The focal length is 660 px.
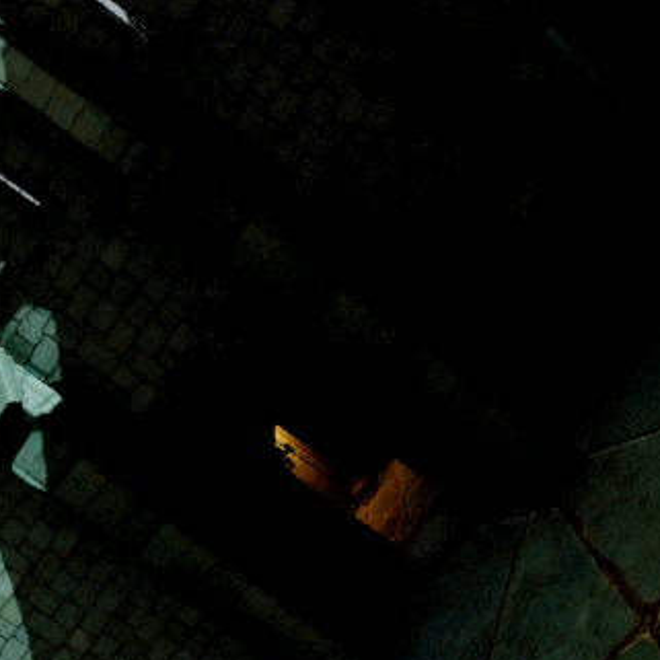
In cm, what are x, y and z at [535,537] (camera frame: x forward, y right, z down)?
(689, 209, 212)

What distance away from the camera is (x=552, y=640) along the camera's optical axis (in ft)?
19.2

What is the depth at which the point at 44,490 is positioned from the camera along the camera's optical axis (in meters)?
7.20

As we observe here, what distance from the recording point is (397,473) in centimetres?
1074

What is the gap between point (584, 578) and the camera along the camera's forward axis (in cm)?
596

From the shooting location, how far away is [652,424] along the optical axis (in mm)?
6435

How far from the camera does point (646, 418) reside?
656 cm

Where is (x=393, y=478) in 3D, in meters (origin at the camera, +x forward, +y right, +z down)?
(10.85, 1.01, 2.40)

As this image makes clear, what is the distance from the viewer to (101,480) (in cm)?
716

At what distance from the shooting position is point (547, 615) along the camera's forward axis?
239 inches

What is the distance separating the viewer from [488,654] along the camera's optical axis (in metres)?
6.42

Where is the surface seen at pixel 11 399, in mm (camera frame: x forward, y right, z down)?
(6872, -3378, 732)
